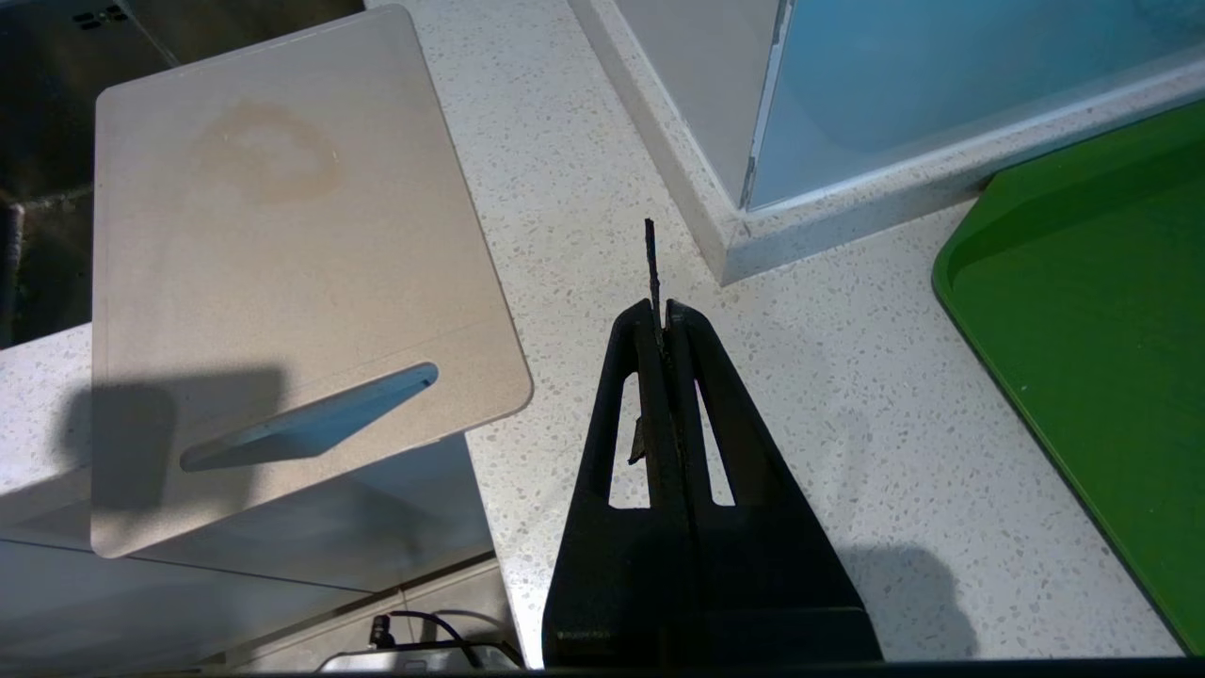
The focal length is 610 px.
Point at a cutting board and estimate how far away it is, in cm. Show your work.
Position in the image: (283, 263)
Edges: (92, 330), (472, 202)
Size in pixels = √((472 − 92)² + (330 − 202)²) = 401 px
True size ≈ 24.7 cm
Depth = focal length × true size / size in pixels = 610 × 24.7 / 401 = 37.6 cm
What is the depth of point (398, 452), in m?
0.340
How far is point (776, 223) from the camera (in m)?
0.353
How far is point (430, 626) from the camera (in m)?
1.095
